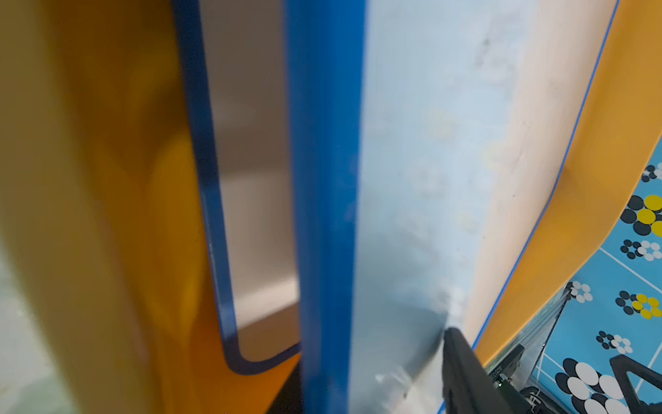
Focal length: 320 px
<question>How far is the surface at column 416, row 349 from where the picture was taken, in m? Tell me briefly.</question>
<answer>Around 0.091 m.</answer>
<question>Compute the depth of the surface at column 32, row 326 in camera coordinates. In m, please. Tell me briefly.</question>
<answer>Somewhere near 0.119 m.</answer>
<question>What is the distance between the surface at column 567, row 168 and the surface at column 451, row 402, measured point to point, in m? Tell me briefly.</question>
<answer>Around 0.279 m.</answer>
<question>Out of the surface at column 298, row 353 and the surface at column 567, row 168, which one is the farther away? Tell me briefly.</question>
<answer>Looks like the surface at column 567, row 168.</answer>
